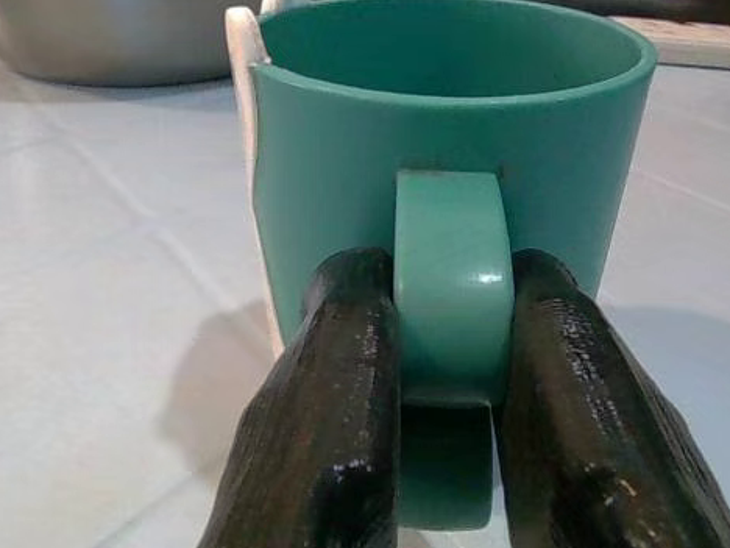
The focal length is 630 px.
Operator: How far off is the point at <295, 32> from whoever took this picture (centimetres)?
Robot: 15.0
Operator: Find the depth of the point at <587, 163>. Measure in centimetres.
Robot: 10.2
Operator: How far is the point at <724, 164> from me, looking through this camera (centimetres)?
Robot: 31.3
Operator: Measure the straight-line distance from the point at <724, 164> to the point at <587, 163>. Measure in centimetres.
Robot: 26.1
Operator: Ranking the point at <460, 205> and the point at <722, 249> by distance from the camera, which comes out farther?
Robot: point at <722, 249>
